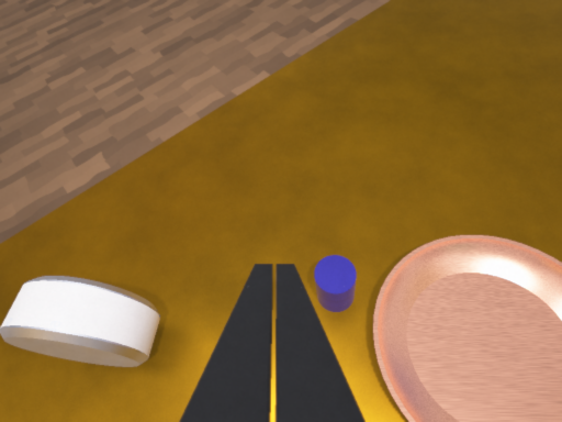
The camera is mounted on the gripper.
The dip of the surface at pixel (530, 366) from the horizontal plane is 0°.
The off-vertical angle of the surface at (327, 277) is 90°.
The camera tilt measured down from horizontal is 56°.
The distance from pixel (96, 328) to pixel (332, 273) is 141 millimeters.
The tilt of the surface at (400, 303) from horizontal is 27°.
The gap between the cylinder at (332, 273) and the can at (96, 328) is 105 millimeters.
